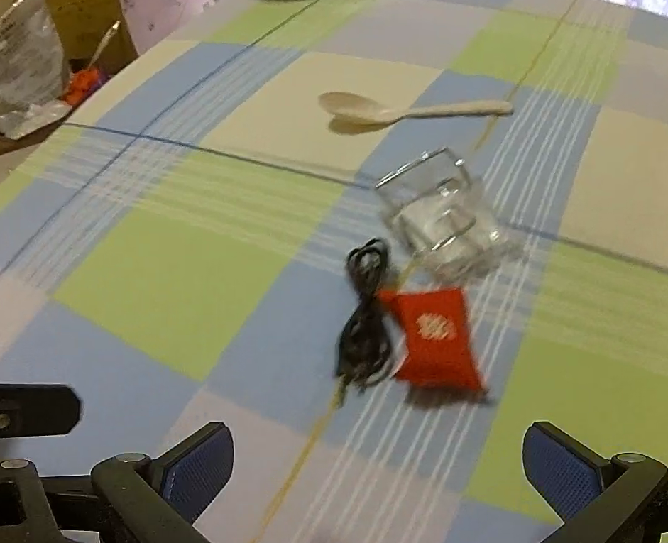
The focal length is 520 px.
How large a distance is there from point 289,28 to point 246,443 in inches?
18.93

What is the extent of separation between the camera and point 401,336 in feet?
0.921

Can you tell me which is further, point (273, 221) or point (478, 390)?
point (273, 221)

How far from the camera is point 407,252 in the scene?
0.322m

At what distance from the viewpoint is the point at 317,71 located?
1.590ft

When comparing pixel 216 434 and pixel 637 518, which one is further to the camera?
pixel 216 434

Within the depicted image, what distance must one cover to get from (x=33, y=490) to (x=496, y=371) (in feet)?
0.758

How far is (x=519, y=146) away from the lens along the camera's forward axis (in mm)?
376

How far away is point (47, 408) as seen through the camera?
171mm

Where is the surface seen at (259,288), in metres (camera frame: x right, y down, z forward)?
(-0.045, 0.010, 0.317)

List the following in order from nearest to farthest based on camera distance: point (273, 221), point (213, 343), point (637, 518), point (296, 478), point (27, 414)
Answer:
point (637, 518)
point (27, 414)
point (296, 478)
point (213, 343)
point (273, 221)

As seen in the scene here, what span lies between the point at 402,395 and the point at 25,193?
392mm

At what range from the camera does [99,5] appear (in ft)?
3.490

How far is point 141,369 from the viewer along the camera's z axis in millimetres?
288

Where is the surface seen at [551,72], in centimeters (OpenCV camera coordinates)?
(20.0, -19.0, 44.5)

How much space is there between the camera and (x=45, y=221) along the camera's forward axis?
0.399 m

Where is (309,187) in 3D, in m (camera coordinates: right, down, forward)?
(-0.017, -0.060, 0.374)

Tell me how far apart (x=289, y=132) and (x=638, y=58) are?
36.6 cm

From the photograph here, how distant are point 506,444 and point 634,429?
0.222 feet

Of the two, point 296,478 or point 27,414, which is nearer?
point 27,414

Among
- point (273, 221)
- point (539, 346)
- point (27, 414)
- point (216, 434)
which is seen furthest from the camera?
point (273, 221)

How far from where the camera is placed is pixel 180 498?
93mm

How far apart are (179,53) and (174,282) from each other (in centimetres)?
35.7
